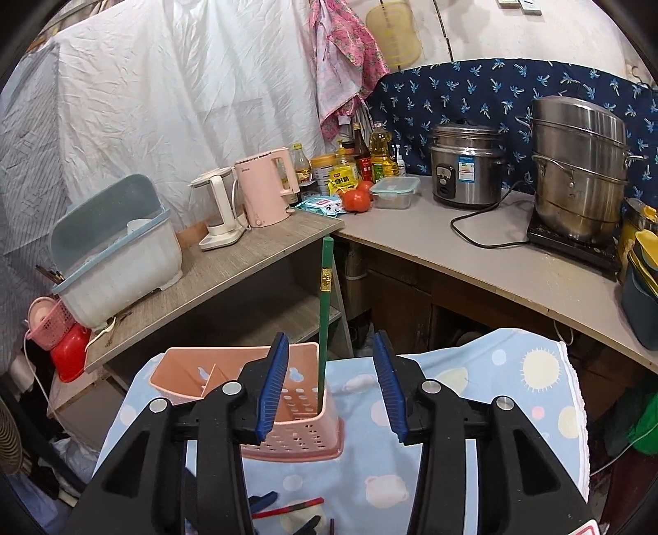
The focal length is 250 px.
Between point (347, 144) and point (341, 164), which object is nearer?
point (341, 164)

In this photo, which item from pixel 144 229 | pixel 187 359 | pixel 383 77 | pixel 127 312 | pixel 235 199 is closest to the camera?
pixel 187 359

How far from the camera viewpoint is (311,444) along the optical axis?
23.3cm

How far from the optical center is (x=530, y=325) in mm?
408

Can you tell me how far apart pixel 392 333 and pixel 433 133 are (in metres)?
0.761

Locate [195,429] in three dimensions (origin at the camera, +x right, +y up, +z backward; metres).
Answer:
(-0.042, -0.047, -0.061)

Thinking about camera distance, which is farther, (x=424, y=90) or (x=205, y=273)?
(x=424, y=90)

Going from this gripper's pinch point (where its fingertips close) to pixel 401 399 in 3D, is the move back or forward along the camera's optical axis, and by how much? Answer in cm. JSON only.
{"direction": "back", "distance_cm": 5.6}

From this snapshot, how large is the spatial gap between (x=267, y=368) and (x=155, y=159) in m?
0.877

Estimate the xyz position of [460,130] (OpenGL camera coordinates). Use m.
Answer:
(0.373, 0.421, -0.573)

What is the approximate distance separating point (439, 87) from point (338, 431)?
3.733ft

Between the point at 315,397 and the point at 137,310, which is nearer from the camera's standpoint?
the point at 315,397

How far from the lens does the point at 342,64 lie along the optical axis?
2.784ft

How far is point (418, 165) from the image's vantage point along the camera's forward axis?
110.9 centimetres

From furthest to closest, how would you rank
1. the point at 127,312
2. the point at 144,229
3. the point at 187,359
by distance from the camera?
the point at 127,312, the point at 144,229, the point at 187,359

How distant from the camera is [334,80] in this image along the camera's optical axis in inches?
35.03

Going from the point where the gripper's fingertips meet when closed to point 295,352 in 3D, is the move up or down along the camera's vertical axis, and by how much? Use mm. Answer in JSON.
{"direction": "down", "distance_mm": 36}

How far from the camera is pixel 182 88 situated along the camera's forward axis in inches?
22.10

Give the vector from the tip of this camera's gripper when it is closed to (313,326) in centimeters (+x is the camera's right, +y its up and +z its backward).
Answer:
(-6.2, -13.7, -75.5)

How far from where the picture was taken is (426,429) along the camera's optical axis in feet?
0.201

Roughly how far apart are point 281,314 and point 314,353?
75.3 centimetres

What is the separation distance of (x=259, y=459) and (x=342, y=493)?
114mm

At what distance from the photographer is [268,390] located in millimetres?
81

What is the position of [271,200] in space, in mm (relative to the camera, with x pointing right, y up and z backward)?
(-188, 242, -771)

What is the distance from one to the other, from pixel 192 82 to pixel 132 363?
92.1 cm

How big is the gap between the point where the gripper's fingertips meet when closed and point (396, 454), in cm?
20.8

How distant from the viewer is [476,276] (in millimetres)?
442
